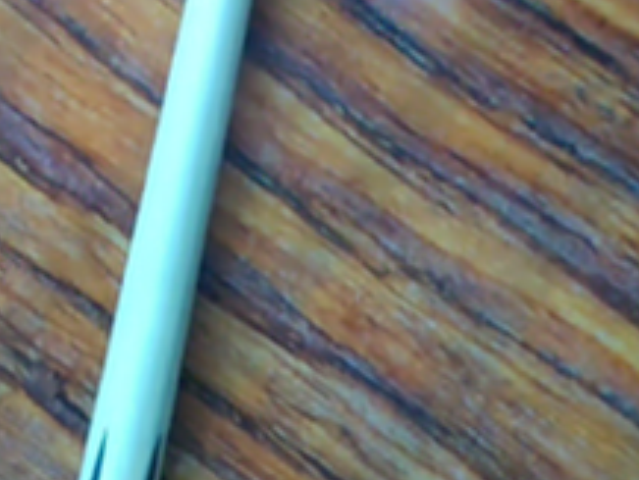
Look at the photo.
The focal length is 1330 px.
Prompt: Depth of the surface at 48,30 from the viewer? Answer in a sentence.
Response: It's 11.2 in away.

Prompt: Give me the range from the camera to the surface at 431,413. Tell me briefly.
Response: 11.3 in.

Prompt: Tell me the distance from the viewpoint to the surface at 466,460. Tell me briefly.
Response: About 11.2 in from the camera.

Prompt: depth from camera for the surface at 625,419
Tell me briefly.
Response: Approximately 11.4 in.

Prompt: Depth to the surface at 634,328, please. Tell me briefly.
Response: Approximately 11.5 in.

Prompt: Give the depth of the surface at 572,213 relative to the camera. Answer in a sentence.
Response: It's about 11.6 in away.

